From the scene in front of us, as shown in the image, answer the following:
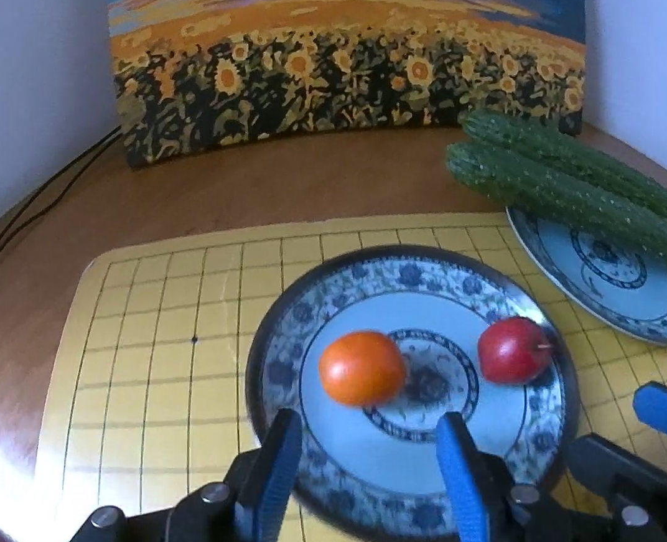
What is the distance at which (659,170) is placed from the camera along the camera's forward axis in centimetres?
35.3

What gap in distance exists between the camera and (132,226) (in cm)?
25.7

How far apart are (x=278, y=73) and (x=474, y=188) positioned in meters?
0.201

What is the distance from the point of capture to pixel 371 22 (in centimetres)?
29.2

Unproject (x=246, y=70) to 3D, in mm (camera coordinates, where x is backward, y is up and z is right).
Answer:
(-295, 177, -78)

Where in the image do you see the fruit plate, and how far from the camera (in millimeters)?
(544,433), 136 millimeters

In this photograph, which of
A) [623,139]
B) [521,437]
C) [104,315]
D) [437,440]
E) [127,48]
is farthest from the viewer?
[623,139]

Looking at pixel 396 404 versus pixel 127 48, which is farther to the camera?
pixel 127 48

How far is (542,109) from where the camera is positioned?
35.5cm

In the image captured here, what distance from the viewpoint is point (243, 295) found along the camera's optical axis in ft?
0.666

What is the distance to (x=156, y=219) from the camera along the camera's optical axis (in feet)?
0.853

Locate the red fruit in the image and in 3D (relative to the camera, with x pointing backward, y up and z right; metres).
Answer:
[513, 350], at (-0.141, -0.031, 0.074)

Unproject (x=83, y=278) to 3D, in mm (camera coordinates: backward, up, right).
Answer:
(-218, 1, -169)

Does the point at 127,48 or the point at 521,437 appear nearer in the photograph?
the point at 521,437

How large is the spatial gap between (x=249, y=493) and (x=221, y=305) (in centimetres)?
13.4

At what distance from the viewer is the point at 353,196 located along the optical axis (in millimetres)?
268

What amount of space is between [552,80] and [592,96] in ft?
0.416

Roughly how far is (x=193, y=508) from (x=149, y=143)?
320 millimetres

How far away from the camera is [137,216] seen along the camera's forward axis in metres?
0.265
